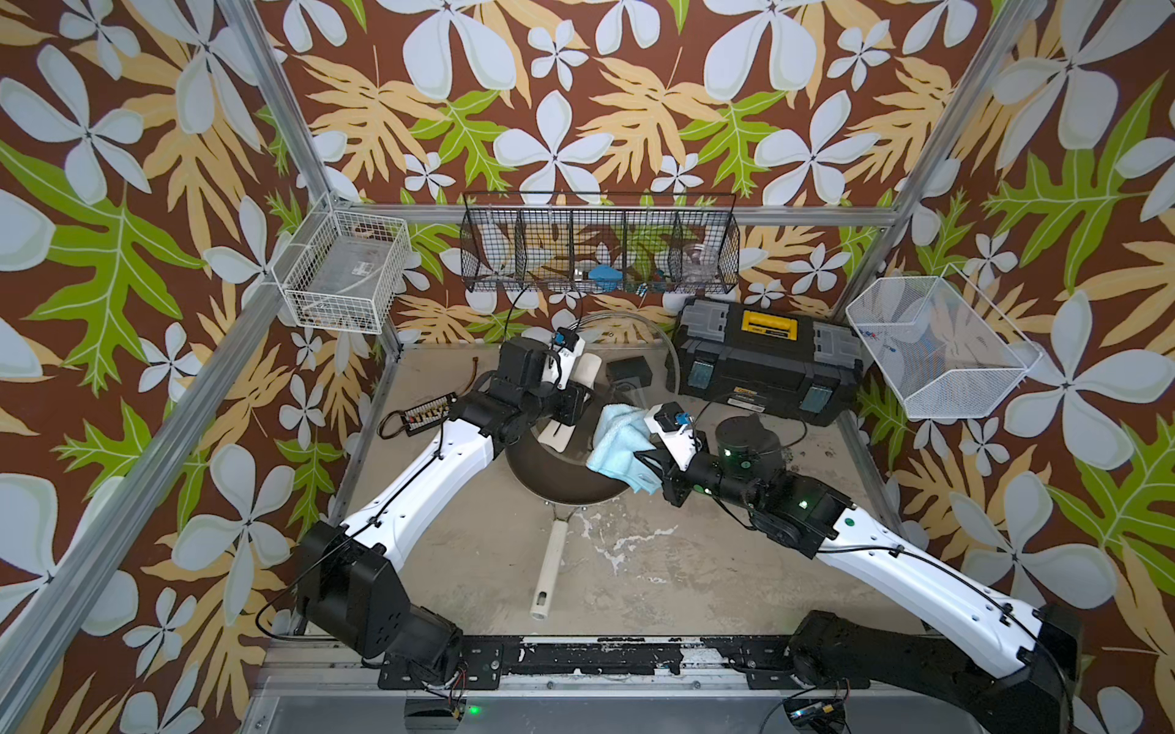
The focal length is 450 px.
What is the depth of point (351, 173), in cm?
90.2
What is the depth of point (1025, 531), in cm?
67.4
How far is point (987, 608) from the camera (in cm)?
42.4
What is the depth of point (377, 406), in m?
1.166
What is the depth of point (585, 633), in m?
0.798
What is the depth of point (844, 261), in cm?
106.3
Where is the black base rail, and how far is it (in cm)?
(695, 662), 76.5 cm
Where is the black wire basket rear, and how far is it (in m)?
(628, 243), 0.996 m
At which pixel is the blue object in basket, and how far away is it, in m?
(607, 278), 0.966 m
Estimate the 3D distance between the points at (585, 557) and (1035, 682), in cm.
63.9
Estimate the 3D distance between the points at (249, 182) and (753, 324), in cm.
100.8
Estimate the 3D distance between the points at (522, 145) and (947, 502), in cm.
103.8
